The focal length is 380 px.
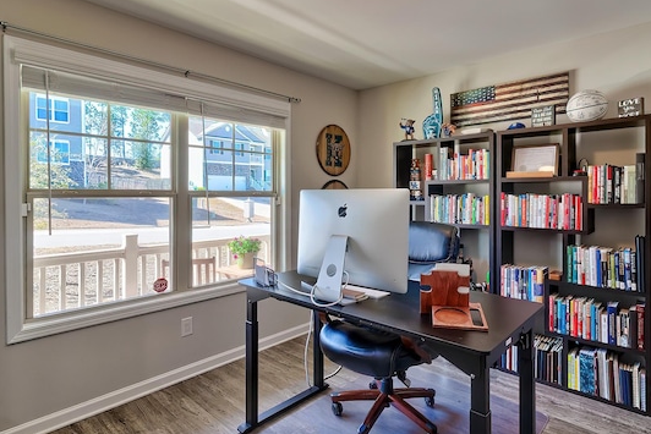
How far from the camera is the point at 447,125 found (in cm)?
316

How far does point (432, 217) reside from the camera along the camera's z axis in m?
3.14

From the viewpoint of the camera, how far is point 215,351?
2931mm

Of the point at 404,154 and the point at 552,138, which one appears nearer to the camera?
the point at 552,138

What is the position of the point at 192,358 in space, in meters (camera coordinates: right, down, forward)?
(-0.96, 1.03, 2.79)

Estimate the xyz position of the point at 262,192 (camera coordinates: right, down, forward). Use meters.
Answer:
(-0.53, -0.20, 3.28)

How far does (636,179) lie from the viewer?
7.15 feet

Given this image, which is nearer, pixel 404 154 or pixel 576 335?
pixel 576 335

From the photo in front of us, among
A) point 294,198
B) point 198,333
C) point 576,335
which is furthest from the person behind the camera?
point 294,198

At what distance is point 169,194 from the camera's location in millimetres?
2715

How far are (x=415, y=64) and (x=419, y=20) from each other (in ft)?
2.60

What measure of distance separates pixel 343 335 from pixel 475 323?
2.60 ft

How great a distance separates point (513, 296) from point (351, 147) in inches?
84.9

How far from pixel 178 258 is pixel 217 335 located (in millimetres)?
676

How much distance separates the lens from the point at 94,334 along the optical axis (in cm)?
235

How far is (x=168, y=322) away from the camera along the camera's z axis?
2.68m

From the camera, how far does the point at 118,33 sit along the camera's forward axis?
2432mm

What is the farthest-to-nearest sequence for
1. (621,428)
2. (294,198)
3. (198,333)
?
1. (294,198)
2. (198,333)
3. (621,428)

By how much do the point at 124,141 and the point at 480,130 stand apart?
104 inches

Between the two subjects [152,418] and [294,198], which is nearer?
[152,418]

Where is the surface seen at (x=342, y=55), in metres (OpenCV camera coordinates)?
(0.14, -1.27, 3.06)

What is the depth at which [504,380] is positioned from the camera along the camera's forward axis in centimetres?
257

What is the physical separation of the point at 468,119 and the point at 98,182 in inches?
109
